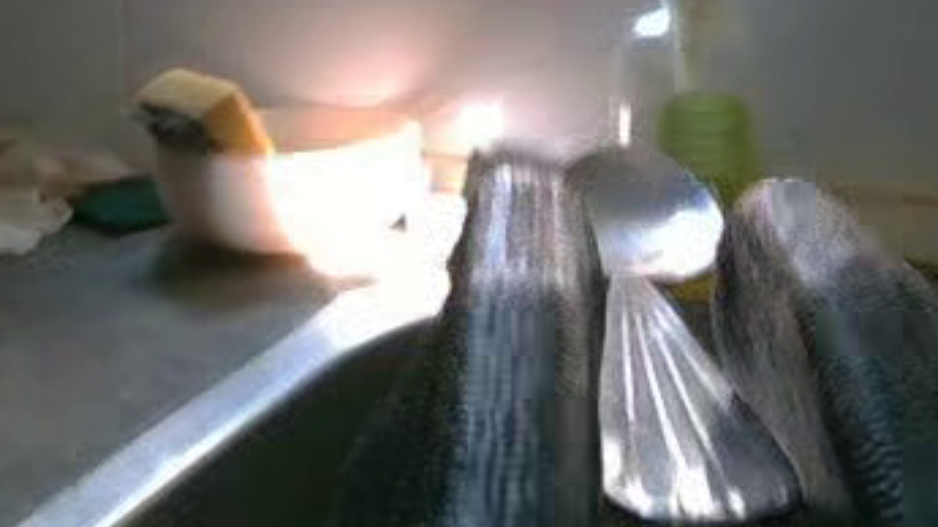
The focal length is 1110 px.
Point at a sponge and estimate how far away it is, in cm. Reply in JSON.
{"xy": [202, 112], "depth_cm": 51.0}
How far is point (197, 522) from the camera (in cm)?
34.7
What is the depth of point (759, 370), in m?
0.08
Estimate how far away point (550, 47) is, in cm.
59.0
